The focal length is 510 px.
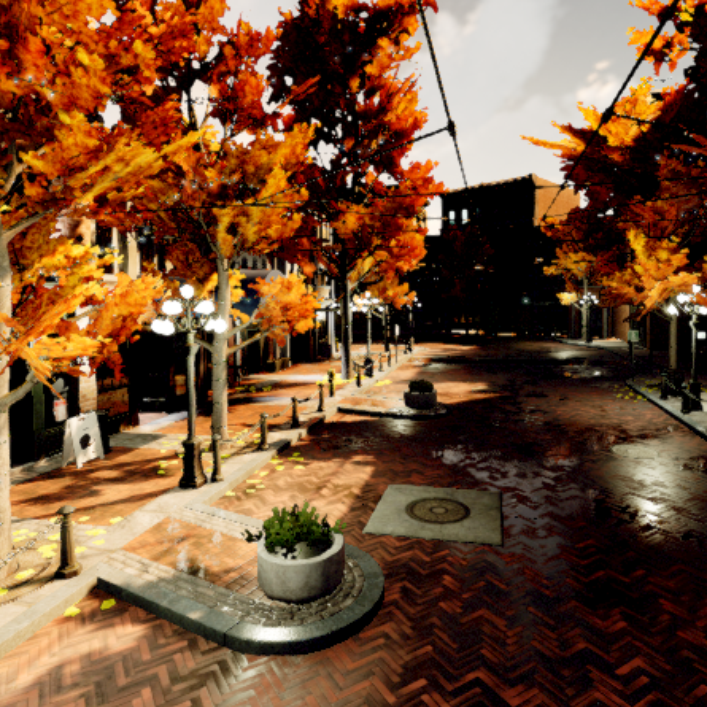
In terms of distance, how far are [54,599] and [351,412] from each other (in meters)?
10.4

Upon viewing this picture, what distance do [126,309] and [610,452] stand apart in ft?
34.3

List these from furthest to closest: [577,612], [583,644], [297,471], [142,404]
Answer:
[142,404], [297,471], [577,612], [583,644]

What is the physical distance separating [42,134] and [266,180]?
5794mm

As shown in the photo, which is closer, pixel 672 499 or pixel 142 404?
pixel 672 499

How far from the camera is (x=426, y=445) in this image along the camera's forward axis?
1237cm

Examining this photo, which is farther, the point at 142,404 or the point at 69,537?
the point at 142,404

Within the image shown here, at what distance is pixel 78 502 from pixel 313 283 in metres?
21.2

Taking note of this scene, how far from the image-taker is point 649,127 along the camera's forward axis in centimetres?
1511

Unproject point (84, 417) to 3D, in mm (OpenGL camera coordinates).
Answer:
(-5704, -1309, -11220)

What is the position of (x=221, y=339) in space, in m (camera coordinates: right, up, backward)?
(-2.98, 0.37, -11.74)

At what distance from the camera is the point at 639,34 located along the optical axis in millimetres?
10330

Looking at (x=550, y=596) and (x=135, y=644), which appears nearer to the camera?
(x=135, y=644)

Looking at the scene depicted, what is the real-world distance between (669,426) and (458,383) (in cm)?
856

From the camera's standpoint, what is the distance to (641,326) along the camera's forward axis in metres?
32.7

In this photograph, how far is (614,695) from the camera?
464cm

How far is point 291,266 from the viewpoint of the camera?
26672 mm

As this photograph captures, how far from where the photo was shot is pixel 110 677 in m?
5.15

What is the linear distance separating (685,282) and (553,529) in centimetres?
1206

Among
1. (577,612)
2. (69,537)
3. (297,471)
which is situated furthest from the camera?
(297,471)

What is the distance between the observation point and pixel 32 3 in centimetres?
494

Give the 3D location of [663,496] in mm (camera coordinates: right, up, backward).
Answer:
(5494, -2502, -8938)

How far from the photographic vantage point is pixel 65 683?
5.09 meters
